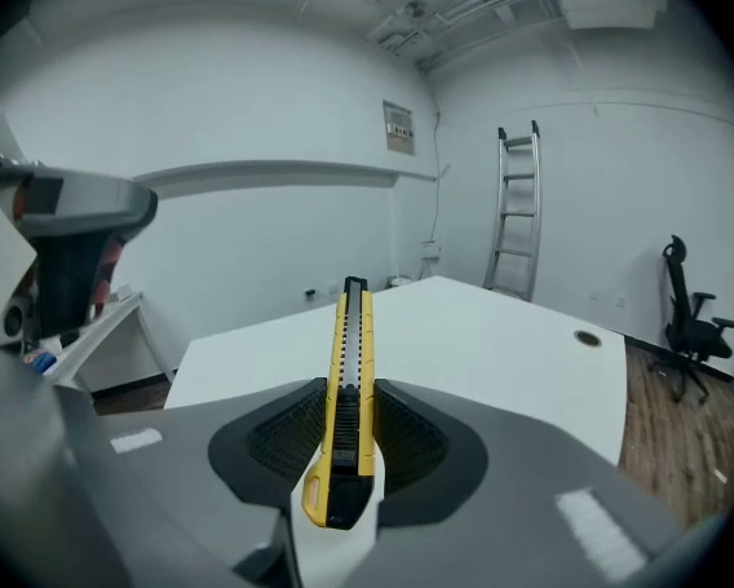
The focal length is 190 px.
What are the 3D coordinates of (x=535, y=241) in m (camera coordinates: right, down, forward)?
(1.455, -0.445, 1.358)

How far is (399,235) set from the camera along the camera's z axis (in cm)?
195.5

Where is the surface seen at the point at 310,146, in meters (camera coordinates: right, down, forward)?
(-0.398, -1.067, 1.172)

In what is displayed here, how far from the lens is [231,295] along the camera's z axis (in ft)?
4.04

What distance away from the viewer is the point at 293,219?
1.36 metres

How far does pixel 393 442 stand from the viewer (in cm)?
8.2

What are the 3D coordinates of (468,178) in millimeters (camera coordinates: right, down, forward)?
(1074, -1197, 1745)

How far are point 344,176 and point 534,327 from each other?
1657 millimetres

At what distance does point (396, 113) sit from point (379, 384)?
233.0 cm

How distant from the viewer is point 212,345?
34.3cm

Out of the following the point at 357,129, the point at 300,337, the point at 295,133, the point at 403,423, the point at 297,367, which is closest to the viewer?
the point at 403,423

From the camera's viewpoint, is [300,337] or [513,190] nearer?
[300,337]

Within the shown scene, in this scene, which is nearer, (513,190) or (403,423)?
(403,423)

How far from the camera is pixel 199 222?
99.1cm

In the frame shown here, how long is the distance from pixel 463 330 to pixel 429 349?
0.10 m

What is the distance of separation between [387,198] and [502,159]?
1.16 metres

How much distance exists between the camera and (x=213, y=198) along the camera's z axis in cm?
100.3

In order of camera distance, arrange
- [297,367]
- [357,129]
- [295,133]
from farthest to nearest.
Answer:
[357,129]
[295,133]
[297,367]

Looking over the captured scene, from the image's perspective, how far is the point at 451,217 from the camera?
2.03 meters

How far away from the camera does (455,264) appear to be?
2.14m

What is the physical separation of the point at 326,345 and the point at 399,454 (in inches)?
11.66

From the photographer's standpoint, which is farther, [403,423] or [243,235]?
[243,235]

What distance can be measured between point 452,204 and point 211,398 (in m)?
2.41
